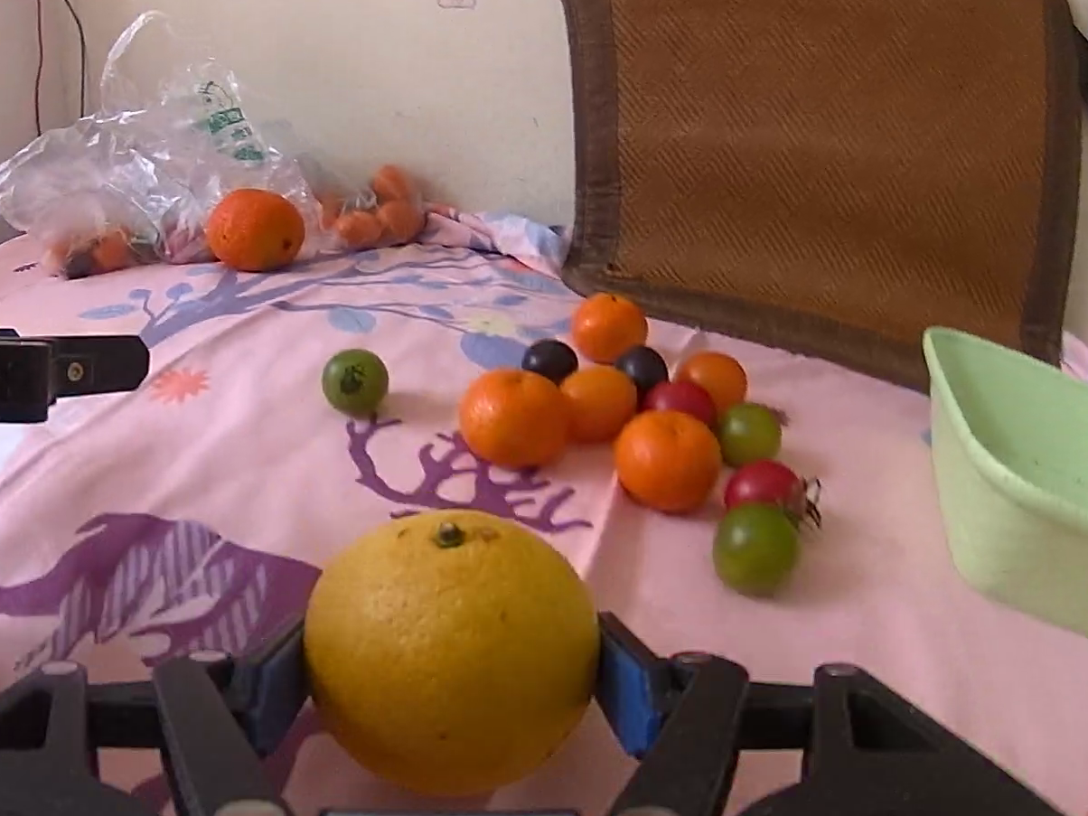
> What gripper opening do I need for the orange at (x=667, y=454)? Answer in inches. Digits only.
1.5
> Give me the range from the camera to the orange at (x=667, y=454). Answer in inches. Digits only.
8.7
